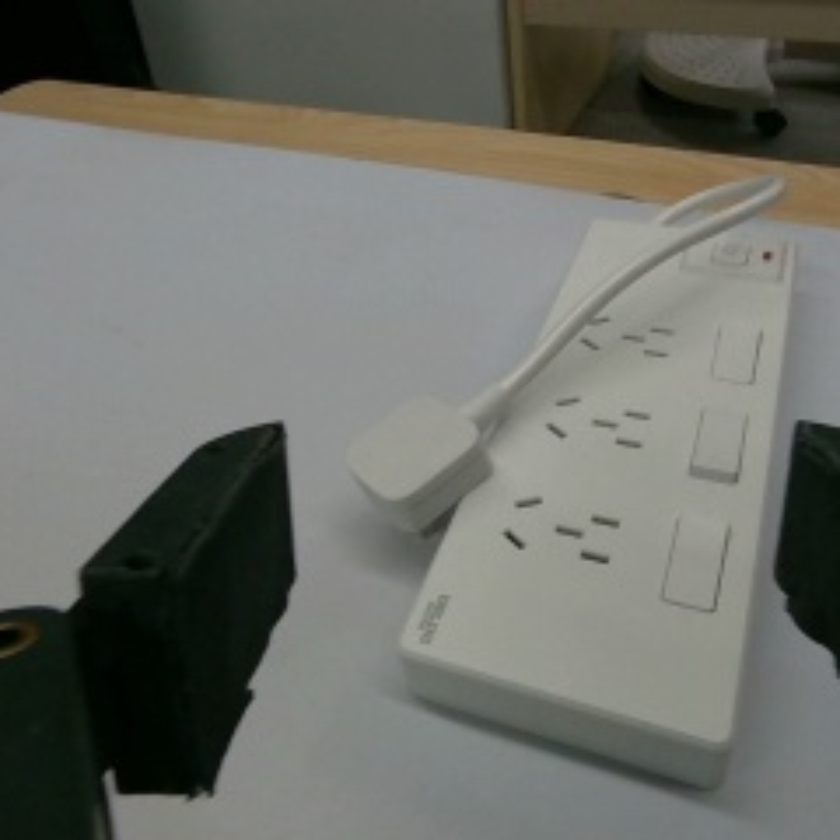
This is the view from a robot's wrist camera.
So if the power strip near (572, 638) were to go to where the plug near (418, 460) is, what's that move in the camera's left/right, up/down and forward/back? Roughly is fine.
41 millimeters to the left, 44 millimeters up and 29 millimeters forward.
Is the plug too wide to fit in a gripper that opens to 20 millimeters? Yes or no?
Yes.
Horizontally in the photo, is the path from the plug to the switch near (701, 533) to the right or to the left?
Right.
